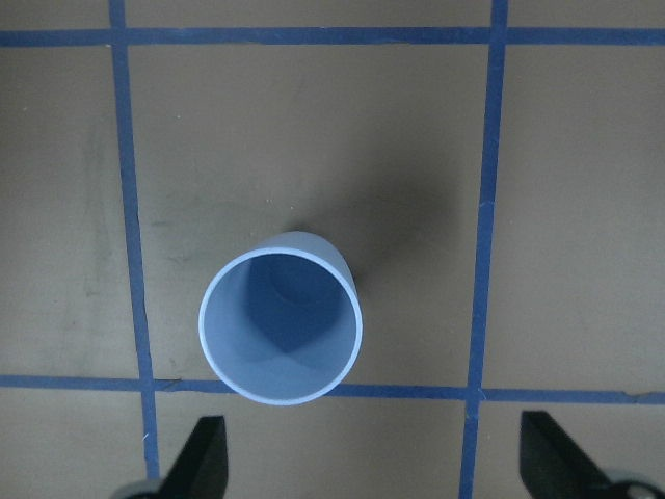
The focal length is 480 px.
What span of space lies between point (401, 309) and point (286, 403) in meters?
0.123

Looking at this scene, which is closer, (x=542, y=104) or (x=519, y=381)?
(x=542, y=104)

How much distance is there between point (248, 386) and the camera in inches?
9.41

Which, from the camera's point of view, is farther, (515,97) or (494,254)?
(494,254)

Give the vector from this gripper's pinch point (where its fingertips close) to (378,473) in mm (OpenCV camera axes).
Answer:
(21, 109, 199)

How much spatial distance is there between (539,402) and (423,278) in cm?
12.4

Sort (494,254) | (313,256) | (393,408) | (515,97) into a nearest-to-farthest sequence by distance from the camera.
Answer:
1. (313,256)
2. (515,97)
3. (494,254)
4. (393,408)

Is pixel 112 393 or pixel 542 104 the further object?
pixel 112 393

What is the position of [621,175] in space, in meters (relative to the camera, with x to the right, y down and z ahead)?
(0.182, -0.047, 0.305)

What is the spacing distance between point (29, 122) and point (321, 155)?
0.192 meters

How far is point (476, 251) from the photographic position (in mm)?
320

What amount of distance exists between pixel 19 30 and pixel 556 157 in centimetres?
34.8

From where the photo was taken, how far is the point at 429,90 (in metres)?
0.300

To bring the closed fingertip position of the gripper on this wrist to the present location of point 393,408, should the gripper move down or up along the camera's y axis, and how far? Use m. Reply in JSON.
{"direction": "down", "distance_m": 0.056}

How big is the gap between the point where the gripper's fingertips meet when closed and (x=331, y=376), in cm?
7.7

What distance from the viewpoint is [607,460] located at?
0.349 metres

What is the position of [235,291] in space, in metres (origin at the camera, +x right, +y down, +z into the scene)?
(-0.055, 0.023, 0.269)

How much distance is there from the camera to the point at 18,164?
32.1cm

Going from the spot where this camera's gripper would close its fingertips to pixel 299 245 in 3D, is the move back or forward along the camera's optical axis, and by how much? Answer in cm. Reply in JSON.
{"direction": "forward", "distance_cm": 7.6}

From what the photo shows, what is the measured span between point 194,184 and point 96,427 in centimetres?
20.1

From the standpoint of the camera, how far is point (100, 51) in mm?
303

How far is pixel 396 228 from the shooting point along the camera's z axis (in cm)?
31.9

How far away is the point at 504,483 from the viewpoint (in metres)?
0.356

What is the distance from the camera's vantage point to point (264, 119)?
30.8cm

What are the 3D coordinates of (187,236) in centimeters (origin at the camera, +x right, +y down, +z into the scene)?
(-9.9, -0.9, 32.6)

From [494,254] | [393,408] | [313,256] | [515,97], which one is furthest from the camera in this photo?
[393,408]

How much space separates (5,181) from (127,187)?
84 mm
